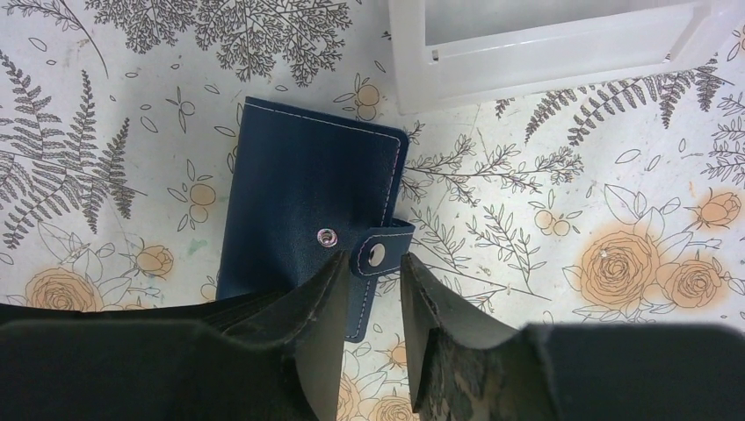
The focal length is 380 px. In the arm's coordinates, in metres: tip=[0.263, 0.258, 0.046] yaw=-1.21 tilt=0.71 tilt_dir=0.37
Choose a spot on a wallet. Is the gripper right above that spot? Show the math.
Wallet: pixel (319, 161)
Going straight down, the gripper lands at: (374, 254)
Error right in the picture ≈ -0.023 m
Error up in the picture ≈ 0.039 m
Picture right, in the arm's axes = (cos(yaw), sin(yaw)) = (cos(-1.21), sin(-1.21)) = (0.353, -0.936)
Picture up, in the arm's axes = (-sin(yaw), cos(yaw)) = (0.936, 0.353)
Move = error right × picture right + error up × picture up = -0.023 × (0.353, -0.936) + 0.039 × (0.936, 0.353) = (0.028, 0.035) m
Goal = tip + move = (0.263, 0.258) + (0.028, 0.035) = (0.291, 0.293) m
Length of the move = √(0.028² + 0.035²) = 0.045 m
Lined up (within 0.02 m)? 0.045 ≥ 0.02, so no
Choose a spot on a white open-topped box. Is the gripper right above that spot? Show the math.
White open-topped box: pixel (485, 50)
Going straight down, the gripper lands at: (374, 254)
Error right in the picture ≈ 0.040 m
Error up in the picture ≈ 0.077 m
Picture right, in the arm's axes = (cos(yaw), sin(yaw)) = (cos(-1.21), sin(-1.21)) = (0.353, -0.936)
Picture up, in the arm's axes = (-sin(yaw), cos(yaw)) = (0.936, 0.353)
Move = error right × picture right + error up × picture up = 0.040 × (0.353, -0.936) + 0.077 × (0.936, 0.353) = (0.086, -0.010) m
Goal = tip + move = (0.263, 0.258) + (0.086, -0.010) = (0.349, 0.248) m
Length of the move = √(0.086² + (-0.010)²) = 0.087 m
Lined up (within 0.02 m)? 0.087 ≥ 0.02, so no
